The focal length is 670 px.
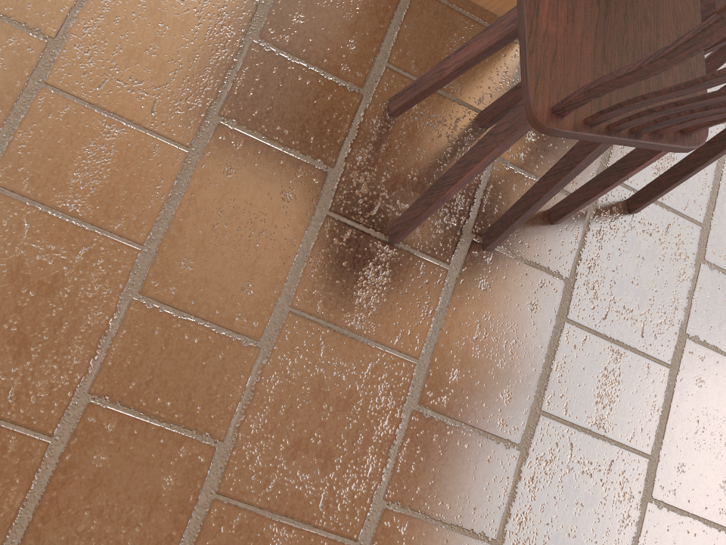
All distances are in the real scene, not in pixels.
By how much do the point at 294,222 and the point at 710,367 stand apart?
1453mm

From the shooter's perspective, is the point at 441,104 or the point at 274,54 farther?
the point at 441,104

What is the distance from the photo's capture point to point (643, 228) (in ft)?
7.32

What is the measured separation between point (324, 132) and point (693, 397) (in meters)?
1.45

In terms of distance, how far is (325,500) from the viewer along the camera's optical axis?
178 cm

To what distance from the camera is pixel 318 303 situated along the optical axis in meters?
1.87

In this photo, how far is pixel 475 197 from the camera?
2.07 meters

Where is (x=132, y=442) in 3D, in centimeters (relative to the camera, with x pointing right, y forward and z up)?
(-57, 168, -42)

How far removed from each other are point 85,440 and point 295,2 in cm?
136

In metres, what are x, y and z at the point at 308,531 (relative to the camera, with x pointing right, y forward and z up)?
(-0.14, 1.76, -0.68)

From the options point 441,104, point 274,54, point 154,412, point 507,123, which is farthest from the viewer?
point 441,104

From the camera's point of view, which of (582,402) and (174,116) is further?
(582,402)

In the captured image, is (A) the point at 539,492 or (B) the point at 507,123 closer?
(B) the point at 507,123

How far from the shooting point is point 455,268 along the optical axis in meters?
2.01

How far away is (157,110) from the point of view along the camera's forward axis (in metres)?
1.84

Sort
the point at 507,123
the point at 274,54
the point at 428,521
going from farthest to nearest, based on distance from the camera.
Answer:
1. the point at 274,54
2. the point at 428,521
3. the point at 507,123

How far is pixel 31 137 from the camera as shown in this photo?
1739 mm

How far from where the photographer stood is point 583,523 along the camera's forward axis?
1.98 m

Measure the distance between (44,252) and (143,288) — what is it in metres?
0.25

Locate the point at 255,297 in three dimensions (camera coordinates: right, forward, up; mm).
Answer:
(-293, 1826, -67)

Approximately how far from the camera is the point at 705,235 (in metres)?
2.30

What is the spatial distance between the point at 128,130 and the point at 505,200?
1.12 m

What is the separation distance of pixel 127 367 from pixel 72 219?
16.0 inches
